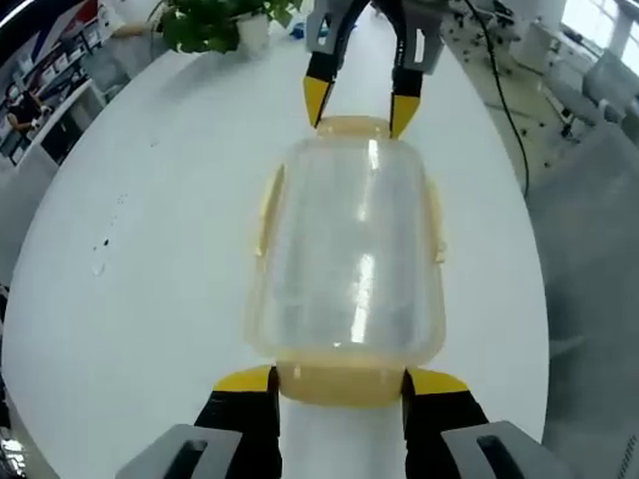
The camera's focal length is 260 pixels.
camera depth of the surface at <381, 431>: 16.9 cm.
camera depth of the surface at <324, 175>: 19.1 cm.
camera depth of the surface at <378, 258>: 16.5 cm.
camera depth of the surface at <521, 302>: 20.1 cm.
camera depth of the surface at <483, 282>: 21.8 cm.
